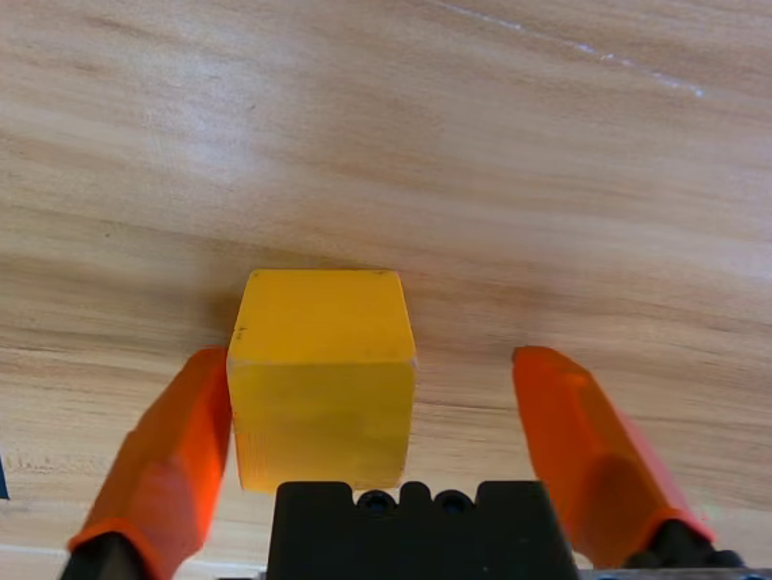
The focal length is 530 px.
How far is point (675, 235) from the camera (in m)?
0.14
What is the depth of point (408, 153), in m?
0.12
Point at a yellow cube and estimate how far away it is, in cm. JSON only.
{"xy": [324, 373], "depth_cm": 10.8}
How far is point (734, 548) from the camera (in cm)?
22.2
